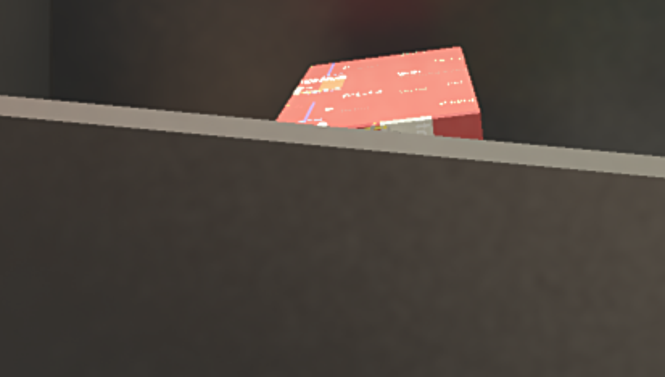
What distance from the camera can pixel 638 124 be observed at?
0.599 metres

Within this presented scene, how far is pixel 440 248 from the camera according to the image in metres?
0.307

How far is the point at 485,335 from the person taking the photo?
31.7 cm

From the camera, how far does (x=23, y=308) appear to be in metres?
0.319

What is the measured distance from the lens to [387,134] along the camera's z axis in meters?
0.306

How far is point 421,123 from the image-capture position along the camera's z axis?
0.386 meters
